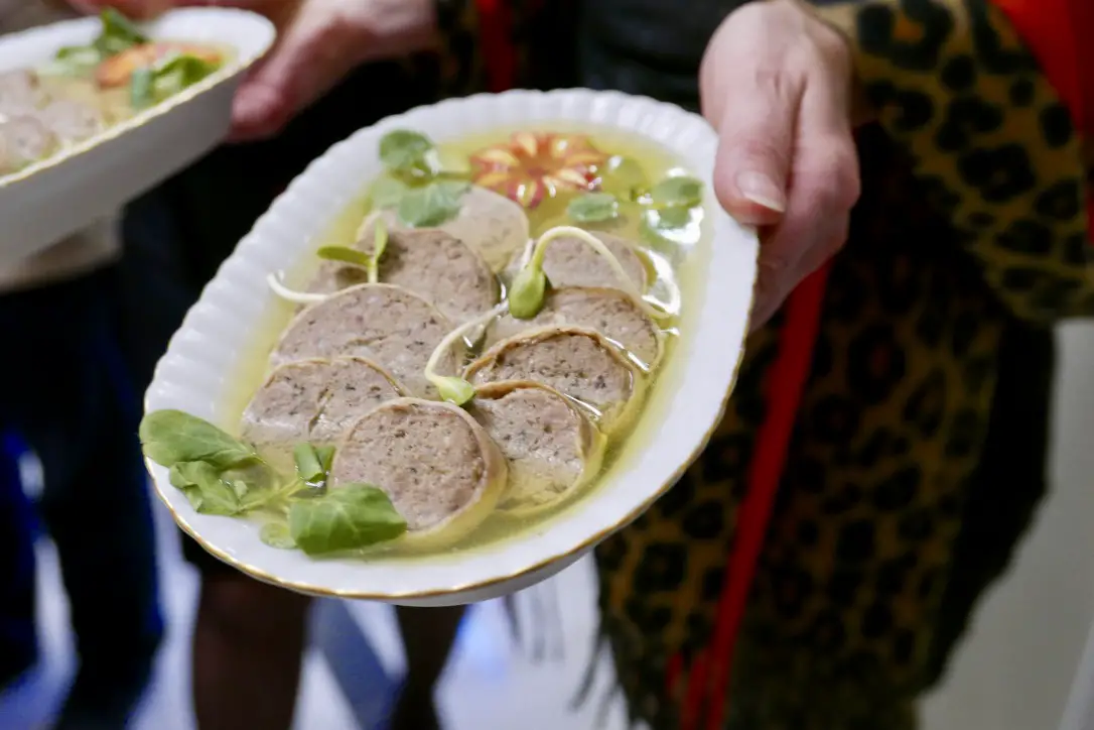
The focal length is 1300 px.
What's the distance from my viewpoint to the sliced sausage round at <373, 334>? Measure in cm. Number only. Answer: 45
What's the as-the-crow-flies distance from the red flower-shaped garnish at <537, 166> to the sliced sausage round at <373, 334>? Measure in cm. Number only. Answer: 11
